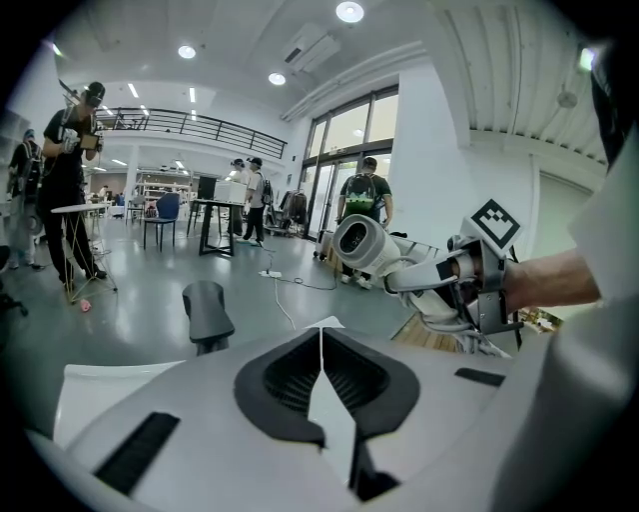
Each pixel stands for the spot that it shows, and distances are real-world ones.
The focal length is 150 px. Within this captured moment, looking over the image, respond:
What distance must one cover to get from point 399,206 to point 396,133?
4.677 ft

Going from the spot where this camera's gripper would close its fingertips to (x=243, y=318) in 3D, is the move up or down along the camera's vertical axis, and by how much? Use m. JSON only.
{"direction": "down", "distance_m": 0.381}

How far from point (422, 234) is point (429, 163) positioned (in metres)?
1.14

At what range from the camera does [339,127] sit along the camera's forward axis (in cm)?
357.2

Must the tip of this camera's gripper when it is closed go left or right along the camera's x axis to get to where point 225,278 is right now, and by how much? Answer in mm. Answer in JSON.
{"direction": "left", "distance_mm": 961}

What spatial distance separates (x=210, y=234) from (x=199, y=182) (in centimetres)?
107.2

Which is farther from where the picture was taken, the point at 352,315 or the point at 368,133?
the point at 368,133

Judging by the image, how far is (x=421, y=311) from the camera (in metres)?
0.17

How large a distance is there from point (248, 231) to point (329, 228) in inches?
80.78

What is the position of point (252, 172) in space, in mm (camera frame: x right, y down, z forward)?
(-1145, -1408, 2244)

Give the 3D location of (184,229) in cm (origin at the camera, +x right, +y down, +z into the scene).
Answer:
(-310.5, -59.7, 274.9)

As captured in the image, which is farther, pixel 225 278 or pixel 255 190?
pixel 255 190

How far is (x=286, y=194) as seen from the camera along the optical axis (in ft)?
14.88

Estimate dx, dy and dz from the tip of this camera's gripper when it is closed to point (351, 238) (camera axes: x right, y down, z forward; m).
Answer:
(0.035, -0.076, 0.086)

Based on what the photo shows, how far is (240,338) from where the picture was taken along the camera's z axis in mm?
765

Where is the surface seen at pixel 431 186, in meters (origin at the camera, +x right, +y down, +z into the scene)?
(1.696, -1.047, 1.861)

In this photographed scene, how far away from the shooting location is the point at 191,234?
2.52 m

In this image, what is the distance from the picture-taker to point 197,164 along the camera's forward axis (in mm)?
3813

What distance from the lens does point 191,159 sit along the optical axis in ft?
11.80

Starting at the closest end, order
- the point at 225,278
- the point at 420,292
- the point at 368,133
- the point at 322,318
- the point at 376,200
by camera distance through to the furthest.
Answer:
the point at 420,292 < the point at 322,318 < the point at 225,278 < the point at 376,200 < the point at 368,133

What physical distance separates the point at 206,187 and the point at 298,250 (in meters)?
2.23

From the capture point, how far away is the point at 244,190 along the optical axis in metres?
1.83

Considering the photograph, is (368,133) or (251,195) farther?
(368,133)

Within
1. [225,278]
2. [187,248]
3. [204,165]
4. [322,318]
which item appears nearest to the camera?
[322,318]

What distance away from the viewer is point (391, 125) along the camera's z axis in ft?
8.14

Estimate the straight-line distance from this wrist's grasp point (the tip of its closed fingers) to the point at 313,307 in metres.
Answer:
1.24

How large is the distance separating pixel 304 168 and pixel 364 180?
403.9 cm
